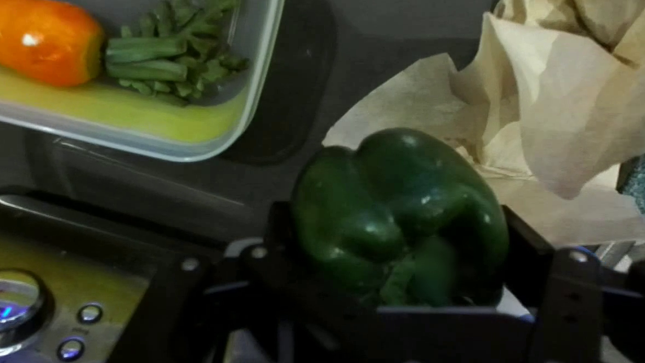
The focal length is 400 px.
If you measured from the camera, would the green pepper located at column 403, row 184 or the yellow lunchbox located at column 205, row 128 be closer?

the green pepper

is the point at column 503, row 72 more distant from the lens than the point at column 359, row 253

yes

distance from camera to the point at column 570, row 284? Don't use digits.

four inches

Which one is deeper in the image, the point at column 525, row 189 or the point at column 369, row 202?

the point at column 525, row 189

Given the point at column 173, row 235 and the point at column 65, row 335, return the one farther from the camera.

the point at column 173, row 235

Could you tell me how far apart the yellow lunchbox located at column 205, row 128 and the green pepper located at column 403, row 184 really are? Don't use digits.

five inches

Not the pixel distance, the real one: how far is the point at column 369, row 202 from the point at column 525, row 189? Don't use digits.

six inches

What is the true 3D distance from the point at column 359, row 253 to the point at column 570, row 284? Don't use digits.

two inches

